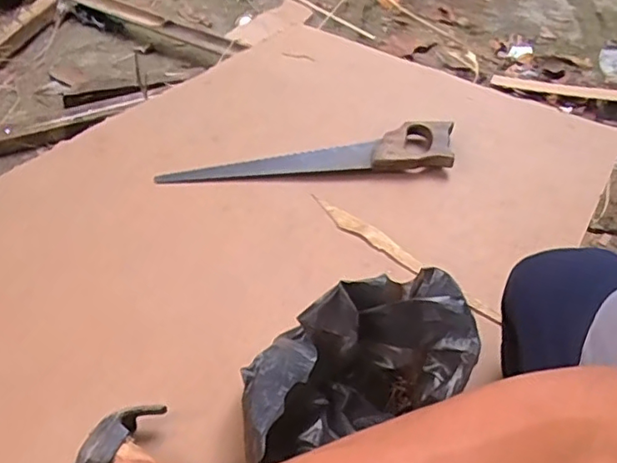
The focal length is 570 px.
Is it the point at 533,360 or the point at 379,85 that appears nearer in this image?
the point at 533,360

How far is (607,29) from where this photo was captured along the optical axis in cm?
205.6

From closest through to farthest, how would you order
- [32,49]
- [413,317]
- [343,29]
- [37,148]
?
[413,317] → [37,148] → [32,49] → [343,29]

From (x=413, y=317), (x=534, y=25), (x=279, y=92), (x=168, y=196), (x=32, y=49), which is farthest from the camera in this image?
(x=534, y=25)

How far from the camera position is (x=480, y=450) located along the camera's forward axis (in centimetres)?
32.1

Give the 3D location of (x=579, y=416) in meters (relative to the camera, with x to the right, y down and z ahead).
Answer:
(0.143, 0.098, 0.301)

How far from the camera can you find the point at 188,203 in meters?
0.697

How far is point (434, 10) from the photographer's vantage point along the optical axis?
6.366 feet

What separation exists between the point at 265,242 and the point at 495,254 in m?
0.278

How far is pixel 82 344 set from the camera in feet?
1.792

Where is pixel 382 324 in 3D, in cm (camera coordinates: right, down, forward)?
(5.5, 6.9, 42.8)

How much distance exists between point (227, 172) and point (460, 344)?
0.422 m

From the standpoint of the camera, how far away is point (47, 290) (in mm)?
590

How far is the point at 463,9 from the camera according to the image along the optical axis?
1.998m

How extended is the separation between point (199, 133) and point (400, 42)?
3.676 ft

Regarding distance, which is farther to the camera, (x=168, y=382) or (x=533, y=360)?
(x=168, y=382)

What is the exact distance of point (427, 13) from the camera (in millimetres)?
1920

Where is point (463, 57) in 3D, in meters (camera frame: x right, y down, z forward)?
(0.468, -0.528, 1.724)

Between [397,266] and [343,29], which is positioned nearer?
[397,266]

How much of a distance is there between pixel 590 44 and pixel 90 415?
6.622ft

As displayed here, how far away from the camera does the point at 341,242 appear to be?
0.682 meters

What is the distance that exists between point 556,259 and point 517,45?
5.153 ft

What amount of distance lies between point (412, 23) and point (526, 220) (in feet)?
4.151
